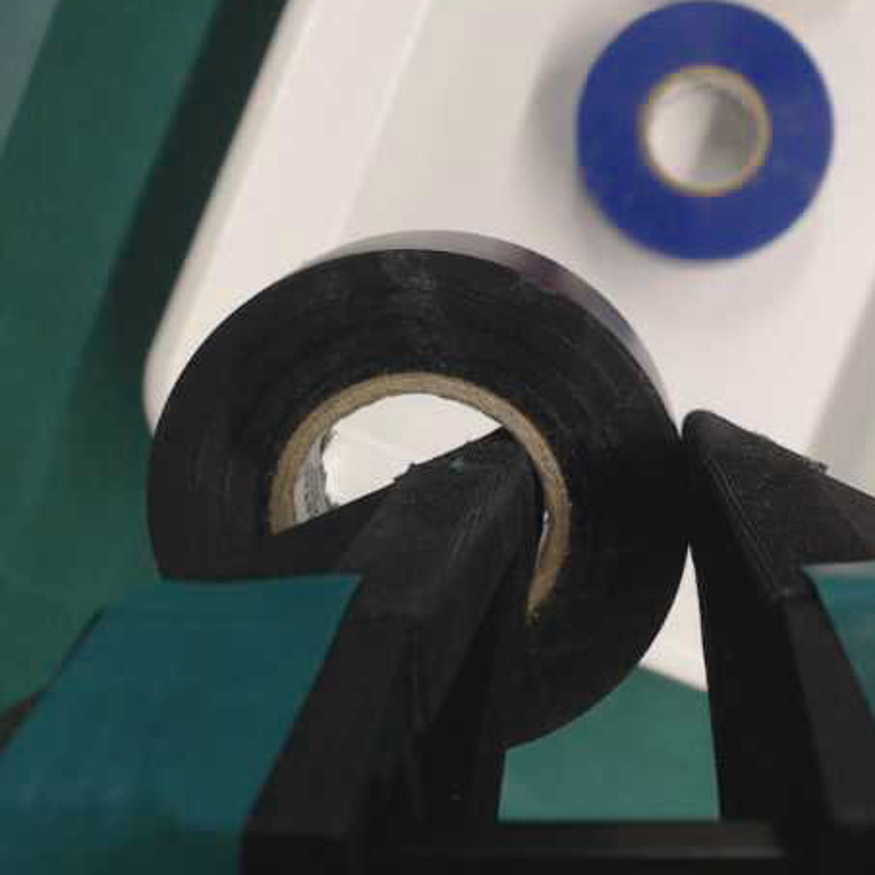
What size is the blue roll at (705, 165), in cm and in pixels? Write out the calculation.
Actual span ≈ 7.5 cm
Endpoints: (705, 0), (705, 257)
Span in the image = 257 - 0 = 257 px
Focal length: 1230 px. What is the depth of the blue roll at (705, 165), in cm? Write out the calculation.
Distance = focal length · actual span / span in the image = 1230 · 7.5 / 257 = 35.9 cm
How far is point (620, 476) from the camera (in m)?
0.150
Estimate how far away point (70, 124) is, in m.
0.380
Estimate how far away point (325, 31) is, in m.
0.348
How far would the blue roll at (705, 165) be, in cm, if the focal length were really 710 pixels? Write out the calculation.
Distance = focal length · actual span / span in the image = 710 · 7.5 / 257 = 20.7 cm
